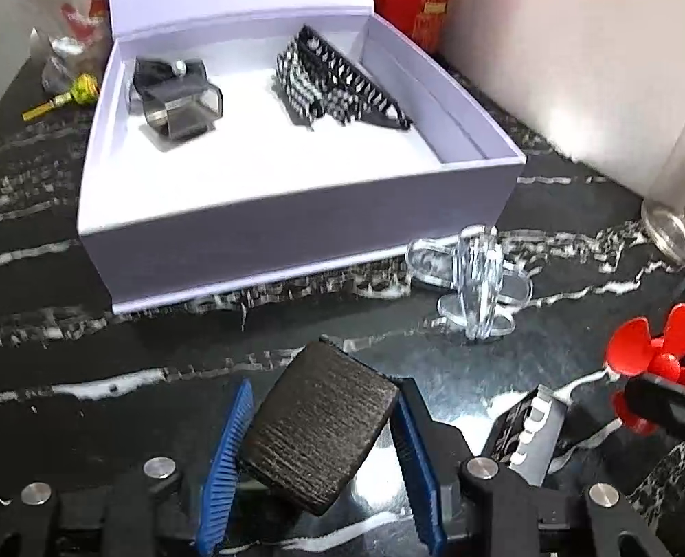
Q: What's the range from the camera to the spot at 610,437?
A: 17.9 cm
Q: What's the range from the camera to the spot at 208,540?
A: 6.7 cm
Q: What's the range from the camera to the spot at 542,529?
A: 6.5 cm
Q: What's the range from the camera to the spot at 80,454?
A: 14.8 cm
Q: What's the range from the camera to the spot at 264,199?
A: 16.9 cm
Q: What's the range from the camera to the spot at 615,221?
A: 28.0 cm
